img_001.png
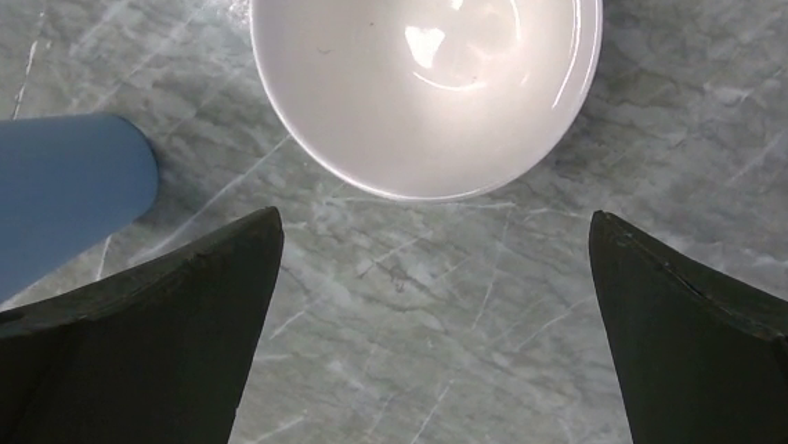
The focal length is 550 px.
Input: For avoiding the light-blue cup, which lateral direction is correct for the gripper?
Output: right
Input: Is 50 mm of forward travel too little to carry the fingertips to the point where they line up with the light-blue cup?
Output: yes
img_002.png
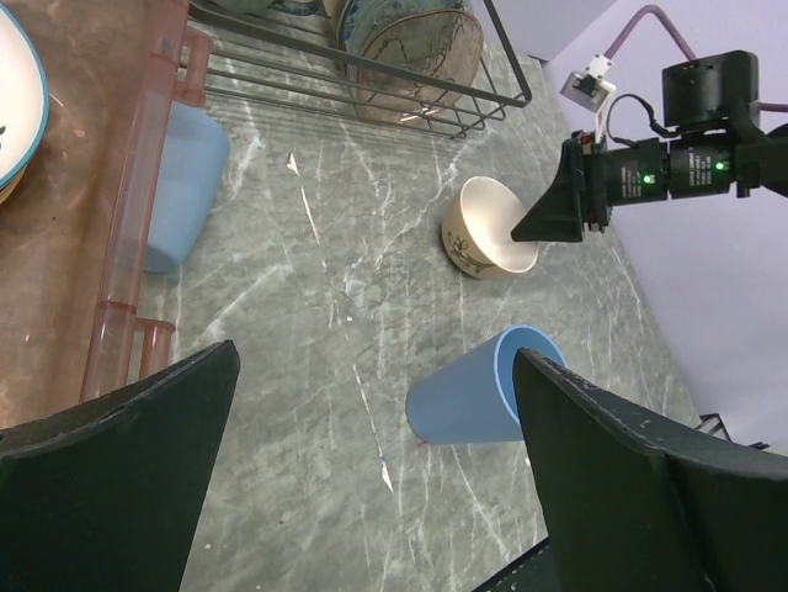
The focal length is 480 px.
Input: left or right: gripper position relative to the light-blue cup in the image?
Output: left
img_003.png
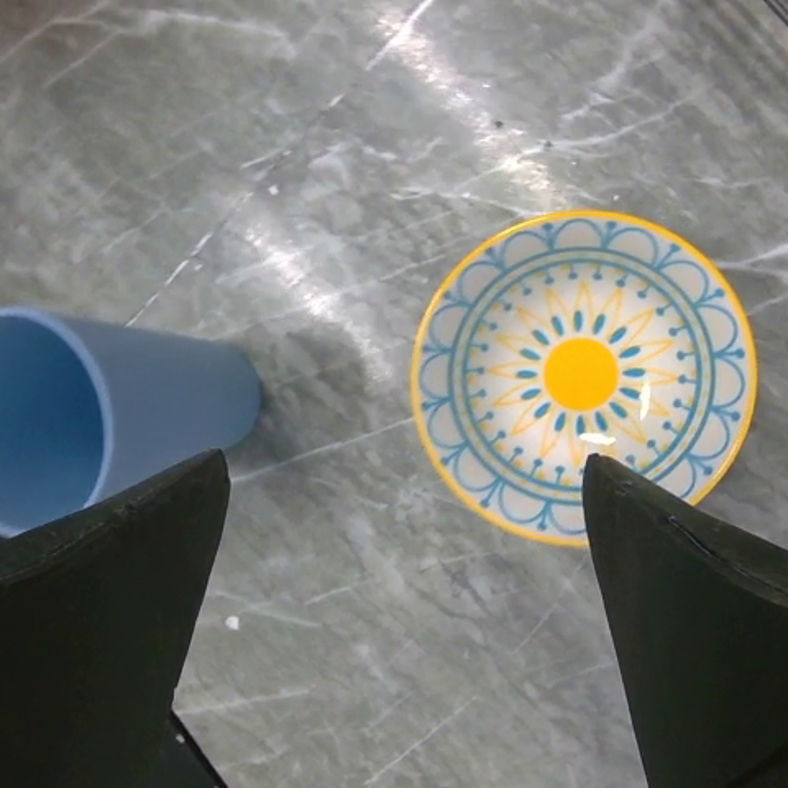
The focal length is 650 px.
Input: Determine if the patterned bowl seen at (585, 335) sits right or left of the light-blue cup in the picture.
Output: right
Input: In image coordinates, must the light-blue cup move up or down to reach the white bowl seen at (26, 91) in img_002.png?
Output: up
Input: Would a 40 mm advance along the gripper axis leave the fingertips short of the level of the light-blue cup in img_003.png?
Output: yes
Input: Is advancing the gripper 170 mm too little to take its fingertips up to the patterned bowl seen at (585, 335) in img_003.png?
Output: no
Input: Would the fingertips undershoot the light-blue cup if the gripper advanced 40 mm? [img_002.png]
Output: yes
